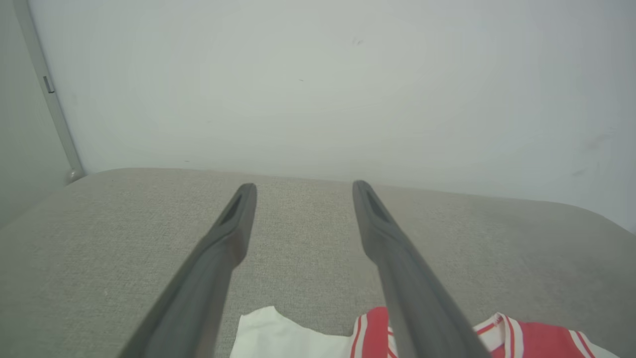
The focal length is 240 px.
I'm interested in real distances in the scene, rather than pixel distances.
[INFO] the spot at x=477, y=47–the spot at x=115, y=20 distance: 75.9 cm
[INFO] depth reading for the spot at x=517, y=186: 69.7 cm
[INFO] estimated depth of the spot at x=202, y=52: 50.5 cm
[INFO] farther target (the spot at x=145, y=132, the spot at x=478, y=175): the spot at x=478, y=175
